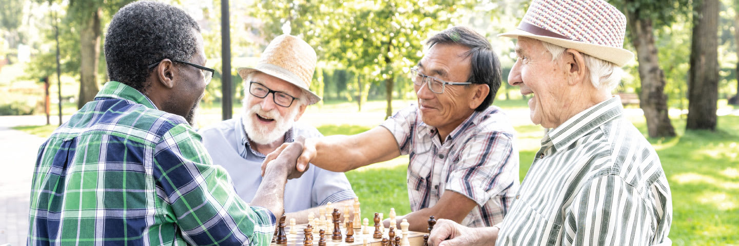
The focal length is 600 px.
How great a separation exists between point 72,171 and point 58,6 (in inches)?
1141

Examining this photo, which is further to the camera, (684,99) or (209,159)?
(684,99)

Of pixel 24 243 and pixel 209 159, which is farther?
pixel 24 243

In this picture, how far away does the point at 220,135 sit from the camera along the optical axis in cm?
407

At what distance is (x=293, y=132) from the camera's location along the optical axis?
4219 mm

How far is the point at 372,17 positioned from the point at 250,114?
635 inches

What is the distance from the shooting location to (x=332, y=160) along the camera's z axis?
138 inches

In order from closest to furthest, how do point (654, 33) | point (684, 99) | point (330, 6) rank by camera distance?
point (654, 33)
point (330, 6)
point (684, 99)

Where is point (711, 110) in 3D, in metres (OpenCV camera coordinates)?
(10.83, -0.40, 18.86)

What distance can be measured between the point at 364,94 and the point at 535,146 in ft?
51.1

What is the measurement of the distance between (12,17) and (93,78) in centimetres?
4751

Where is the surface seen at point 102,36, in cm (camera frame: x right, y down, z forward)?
(-1233, -402, 2755)

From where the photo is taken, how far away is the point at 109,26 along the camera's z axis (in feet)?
7.05

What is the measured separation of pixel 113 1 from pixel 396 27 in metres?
10.5

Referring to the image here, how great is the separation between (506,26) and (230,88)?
980 centimetres

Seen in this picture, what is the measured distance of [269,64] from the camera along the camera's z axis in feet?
13.0

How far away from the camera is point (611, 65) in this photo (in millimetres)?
2170

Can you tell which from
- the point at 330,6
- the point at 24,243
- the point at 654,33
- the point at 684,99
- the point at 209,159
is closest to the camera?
the point at 209,159

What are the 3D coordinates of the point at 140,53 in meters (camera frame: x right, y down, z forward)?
(-0.81, -0.25, 2.10)

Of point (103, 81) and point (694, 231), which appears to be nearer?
point (694, 231)

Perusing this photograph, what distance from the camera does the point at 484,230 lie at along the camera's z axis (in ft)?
9.65

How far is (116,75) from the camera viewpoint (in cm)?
213

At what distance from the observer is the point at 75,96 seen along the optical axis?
5241 centimetres
